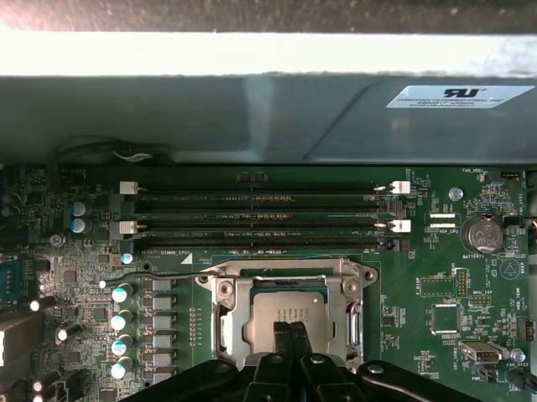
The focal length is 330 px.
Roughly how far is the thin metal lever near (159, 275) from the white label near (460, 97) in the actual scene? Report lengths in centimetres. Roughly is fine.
16
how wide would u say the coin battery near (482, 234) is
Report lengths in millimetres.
23
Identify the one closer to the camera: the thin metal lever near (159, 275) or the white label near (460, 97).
white label
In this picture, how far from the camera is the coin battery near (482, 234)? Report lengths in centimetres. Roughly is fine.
19
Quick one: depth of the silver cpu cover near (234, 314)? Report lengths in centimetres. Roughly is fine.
18
